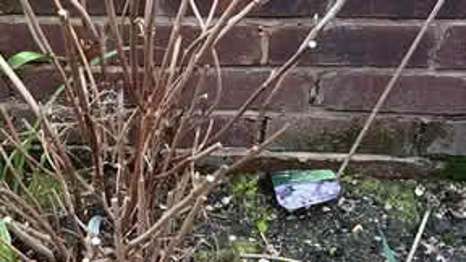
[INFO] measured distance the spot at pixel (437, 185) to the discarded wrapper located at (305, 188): 0.18 metres
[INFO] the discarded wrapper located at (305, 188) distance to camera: 1.43 metres
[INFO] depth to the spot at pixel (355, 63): 1.40 metres
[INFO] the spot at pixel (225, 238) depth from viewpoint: 1.40 metres
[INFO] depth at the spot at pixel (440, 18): 1.35 metres
